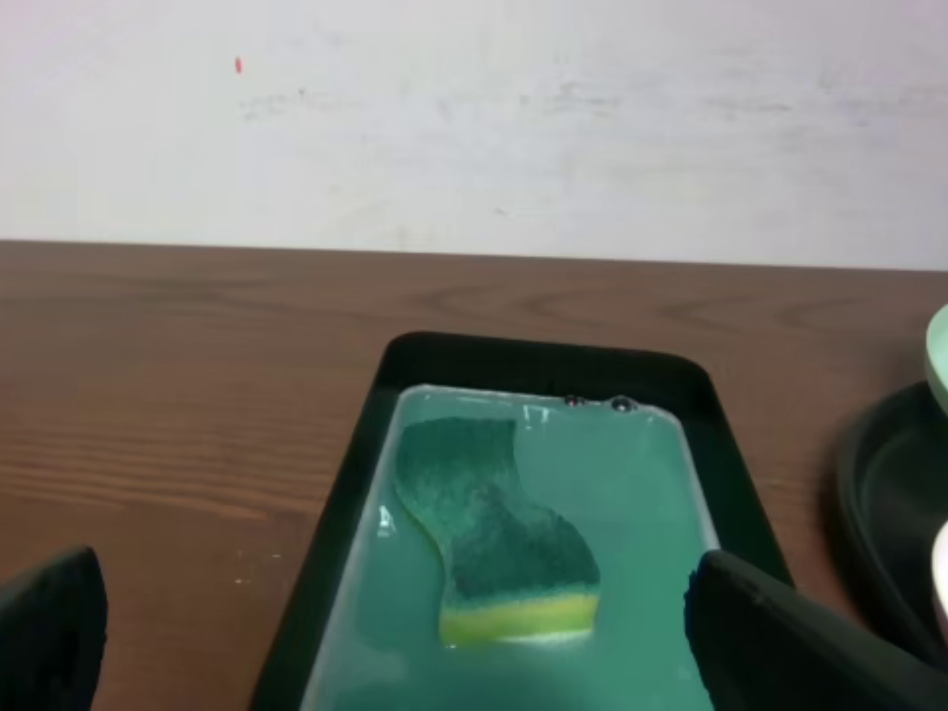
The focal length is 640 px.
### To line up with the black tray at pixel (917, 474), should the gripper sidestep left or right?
right

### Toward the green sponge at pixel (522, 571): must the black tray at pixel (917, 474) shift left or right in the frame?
left

